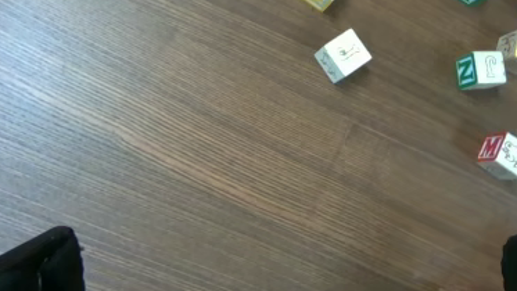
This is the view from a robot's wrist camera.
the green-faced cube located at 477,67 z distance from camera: 39 cm
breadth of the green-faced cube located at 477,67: 4 cm
